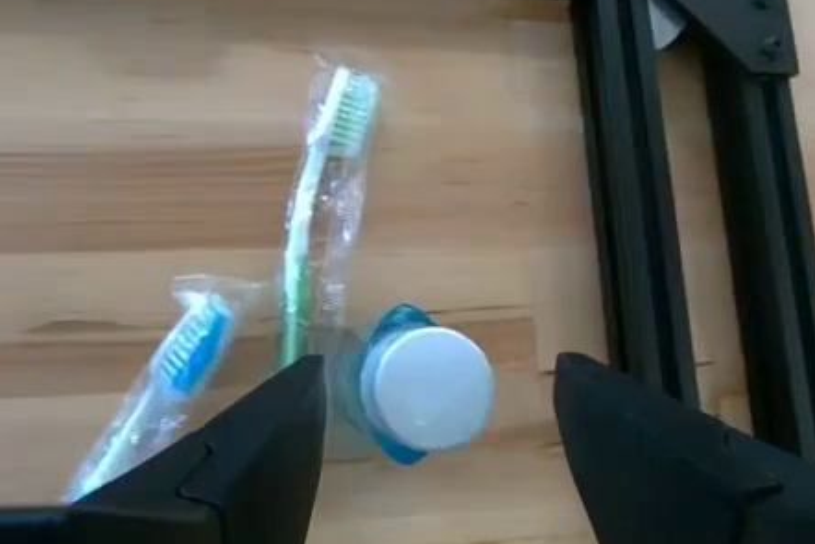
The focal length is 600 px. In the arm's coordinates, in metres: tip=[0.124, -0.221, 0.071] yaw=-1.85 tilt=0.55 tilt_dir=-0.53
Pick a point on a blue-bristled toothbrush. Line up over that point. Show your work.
Blue-bristled toothbrush: at (150, 419)
Spot straight below the gripper: (450, 371)
Offset right in the image ≈ -0.072 m
Offset up in the image ≈ -0.013 m
Image right, in the arm's axes = (cos(yaw), sin(yaw)) = (cos(-1.85), sin(-1.85)) = (-0.276, -0.961)
Image up, in the arm's axes = (-sin(yaw), cos(yaw)) = (0.961, -0.276)
Move = offset right * image right + offset up * image up = -0.072 * (-0.276, -0.961) + (-0.013) * (0.961, -0.276) = (0.007, 0.073) m
Target = tip + move = (0.124, -0.221) + (0.007, 0.073) = (0.131, -0.148) m
Length of the move = sqrt(0.007^2 + 0.073^2) = 0.073 m
Already lined up (within 0.02 m)? 0.073 >= 0.02, so no
